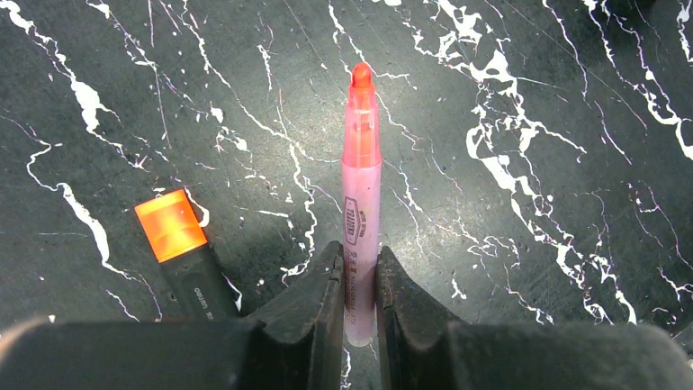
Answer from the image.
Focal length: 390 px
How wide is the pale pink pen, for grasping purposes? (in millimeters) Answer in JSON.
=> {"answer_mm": 10}
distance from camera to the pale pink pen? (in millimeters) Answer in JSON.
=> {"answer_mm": 110}
